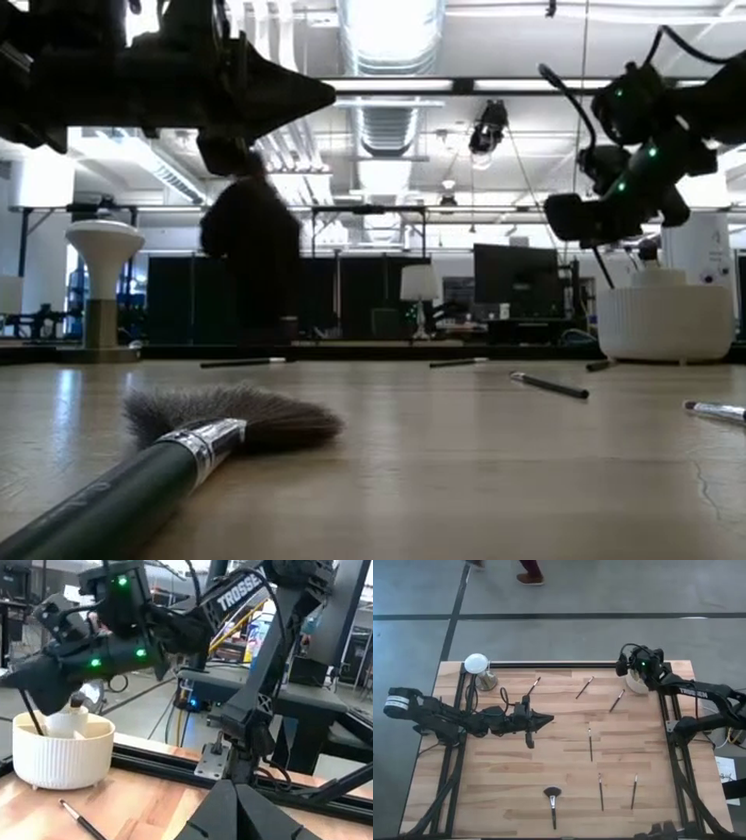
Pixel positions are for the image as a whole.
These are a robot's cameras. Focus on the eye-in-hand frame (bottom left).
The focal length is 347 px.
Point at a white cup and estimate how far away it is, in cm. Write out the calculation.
Location: (62, 752)
Opposite edges: (13, 744), (113, 744)
Size in the image = 113 − 13 = 100 px
Physical size ≈ 14.0 cm
Depth = focal length × physical size ÷ size in the image = 347 × 14.0 ÷ 100 = 48.6 cm
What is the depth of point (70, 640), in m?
0.412
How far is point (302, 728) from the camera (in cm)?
90.8
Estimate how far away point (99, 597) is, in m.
0.396
